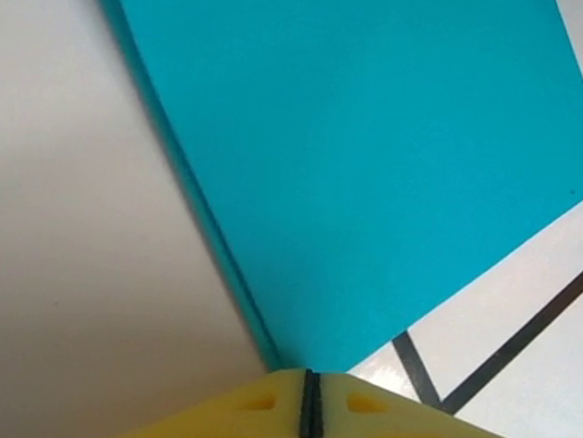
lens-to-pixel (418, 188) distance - 0.112 meters
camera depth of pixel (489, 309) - 0.118 meters
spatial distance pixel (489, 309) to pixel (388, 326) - 0.025 meters
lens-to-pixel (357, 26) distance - 0.106 meters
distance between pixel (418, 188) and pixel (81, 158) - 0.060 meters
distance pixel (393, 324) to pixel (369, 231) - 0.017 meters
